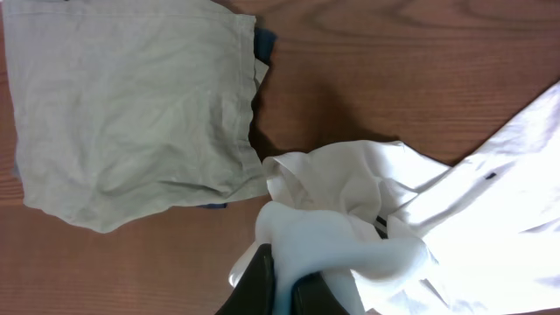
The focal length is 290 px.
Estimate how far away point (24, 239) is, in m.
0.40
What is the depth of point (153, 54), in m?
0.32
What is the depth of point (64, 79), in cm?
31.5
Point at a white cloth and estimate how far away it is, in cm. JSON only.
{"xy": [135, 71], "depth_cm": 31.6}
